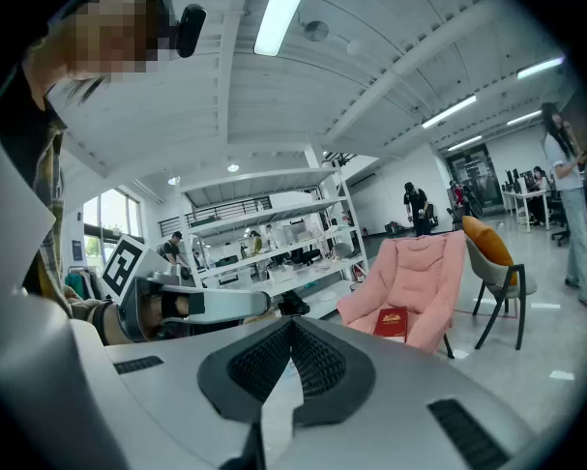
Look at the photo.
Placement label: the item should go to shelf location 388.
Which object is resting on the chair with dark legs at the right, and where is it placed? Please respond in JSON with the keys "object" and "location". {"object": "orange cushion", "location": "on the chair with dark legs"}
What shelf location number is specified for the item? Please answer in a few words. Shelf location 388
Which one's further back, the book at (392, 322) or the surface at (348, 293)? The surface at (348, 293)
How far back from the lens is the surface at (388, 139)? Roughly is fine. 3.1 metres
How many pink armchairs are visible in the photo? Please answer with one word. One
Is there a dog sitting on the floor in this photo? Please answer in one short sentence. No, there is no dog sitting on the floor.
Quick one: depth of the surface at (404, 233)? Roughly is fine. 4.2 metres
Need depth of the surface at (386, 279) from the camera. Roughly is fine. 0.9 metres
